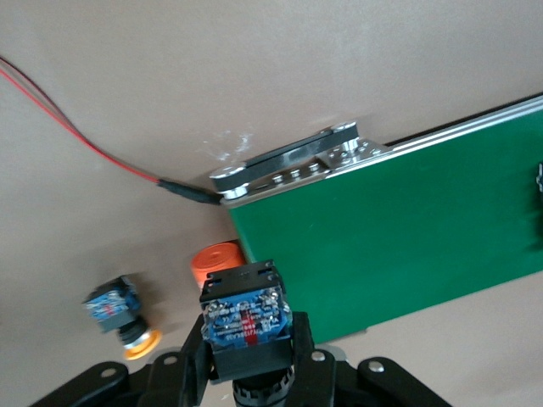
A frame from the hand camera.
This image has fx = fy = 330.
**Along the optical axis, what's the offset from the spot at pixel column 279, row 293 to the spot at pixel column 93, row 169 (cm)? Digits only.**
15.7

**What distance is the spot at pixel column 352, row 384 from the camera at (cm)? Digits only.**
10.8

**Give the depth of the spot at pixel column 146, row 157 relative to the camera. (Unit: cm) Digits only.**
29.5

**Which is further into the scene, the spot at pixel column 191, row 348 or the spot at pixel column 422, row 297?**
spot at pixel column 422, row 297

